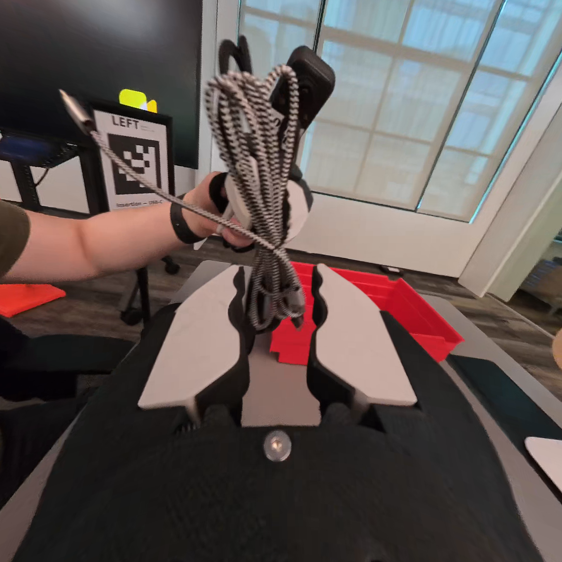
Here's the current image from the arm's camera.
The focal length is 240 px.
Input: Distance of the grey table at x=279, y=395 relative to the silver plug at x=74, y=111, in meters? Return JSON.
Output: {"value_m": 0.37}
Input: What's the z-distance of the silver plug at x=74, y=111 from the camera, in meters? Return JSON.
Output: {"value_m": 0.17}
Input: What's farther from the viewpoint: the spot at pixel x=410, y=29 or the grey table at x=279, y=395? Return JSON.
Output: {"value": "spot at pixel x=410, y=29"}
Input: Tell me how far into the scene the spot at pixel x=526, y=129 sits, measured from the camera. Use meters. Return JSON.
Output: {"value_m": 2.42}
